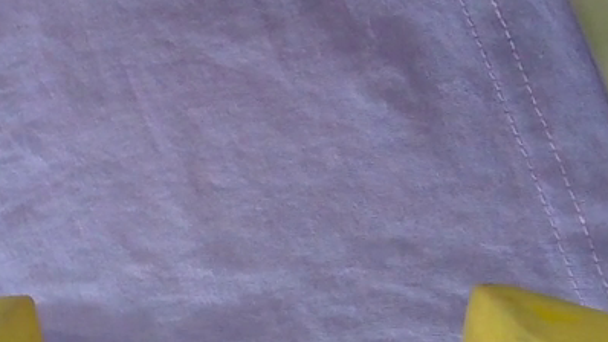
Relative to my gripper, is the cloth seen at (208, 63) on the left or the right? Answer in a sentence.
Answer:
To line up with the cloth seen at (208, 63), the gripper must shift left.
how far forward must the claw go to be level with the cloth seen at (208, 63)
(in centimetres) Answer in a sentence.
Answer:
Moving straight along its axis, the tool tip reaches the level of the cloth seen at (208, 63) after 8.6 cm.
